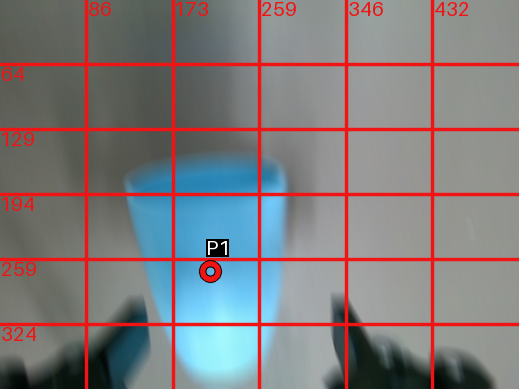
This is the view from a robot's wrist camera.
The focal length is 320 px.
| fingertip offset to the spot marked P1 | 11 mm left, 30 mm up and 26 mm back |
